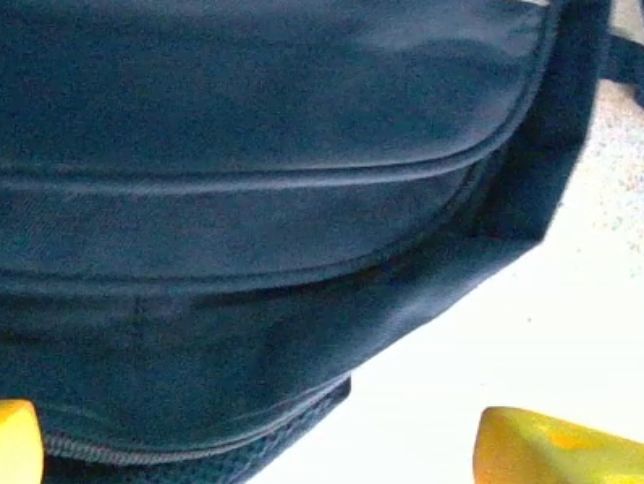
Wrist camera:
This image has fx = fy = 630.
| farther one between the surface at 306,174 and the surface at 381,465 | The surface at 381,465. |
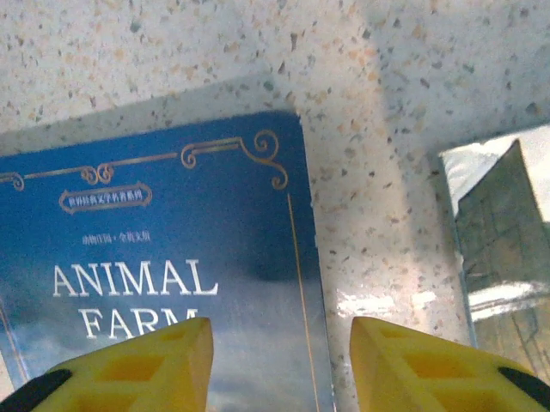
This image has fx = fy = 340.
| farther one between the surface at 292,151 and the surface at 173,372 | The surface at 292,151. |
